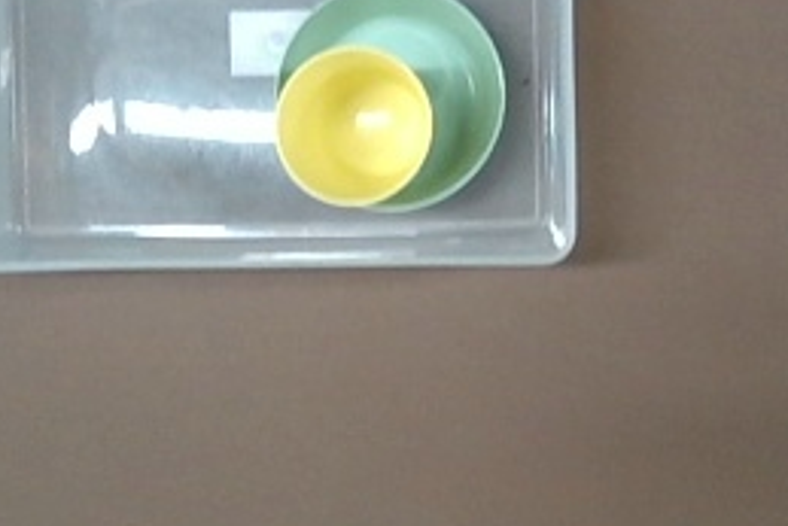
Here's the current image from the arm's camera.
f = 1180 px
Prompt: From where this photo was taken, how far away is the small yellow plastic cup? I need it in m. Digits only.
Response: 0.573

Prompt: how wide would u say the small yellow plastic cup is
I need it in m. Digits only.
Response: 0.074

